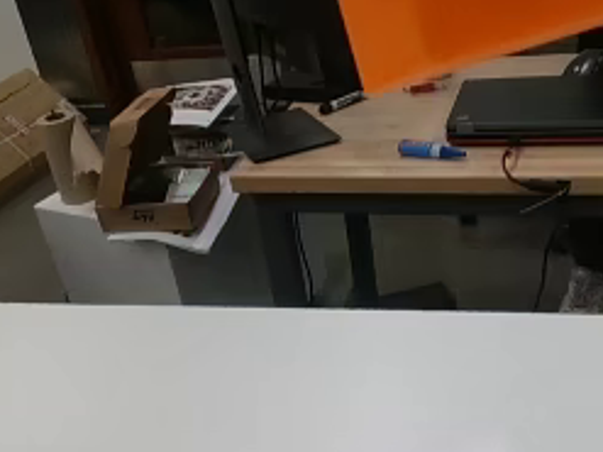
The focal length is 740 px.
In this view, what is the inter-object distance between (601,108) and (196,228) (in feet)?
2.612

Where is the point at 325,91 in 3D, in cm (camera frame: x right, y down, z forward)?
(4.6, -25.5, 140.5)

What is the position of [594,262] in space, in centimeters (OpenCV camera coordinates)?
(75.6, 9.5, 189.6)

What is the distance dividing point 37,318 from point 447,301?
146.6cm

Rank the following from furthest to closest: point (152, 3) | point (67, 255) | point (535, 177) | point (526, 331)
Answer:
1. point (152, 3)
2. point (67, 255)
3. point (535, 177)
4. point (526, 331)

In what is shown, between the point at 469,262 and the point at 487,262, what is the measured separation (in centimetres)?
5.0

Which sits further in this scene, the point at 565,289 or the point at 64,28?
the point at 64,28

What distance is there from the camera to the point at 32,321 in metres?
0.710

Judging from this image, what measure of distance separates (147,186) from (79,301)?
42.4 centimetres

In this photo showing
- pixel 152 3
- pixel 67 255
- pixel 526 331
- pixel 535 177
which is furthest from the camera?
pixel 152 3

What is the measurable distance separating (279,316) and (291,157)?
0.613m

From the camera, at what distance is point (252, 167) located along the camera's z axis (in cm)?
123.1

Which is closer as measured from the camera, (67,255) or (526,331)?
(526,331)

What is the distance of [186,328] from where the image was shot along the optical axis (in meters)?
0.662

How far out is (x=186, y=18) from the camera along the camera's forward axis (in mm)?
3699

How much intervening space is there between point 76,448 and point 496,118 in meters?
0.843

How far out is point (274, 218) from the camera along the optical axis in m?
1.236

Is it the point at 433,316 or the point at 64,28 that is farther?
the point at 64,28

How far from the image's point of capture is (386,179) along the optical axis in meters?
1.124

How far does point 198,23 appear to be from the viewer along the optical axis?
3.698m

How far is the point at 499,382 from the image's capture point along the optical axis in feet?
1.791

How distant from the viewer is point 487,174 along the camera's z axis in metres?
1.077

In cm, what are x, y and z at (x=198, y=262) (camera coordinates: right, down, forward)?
(-22.3, 8.0, 162.5)
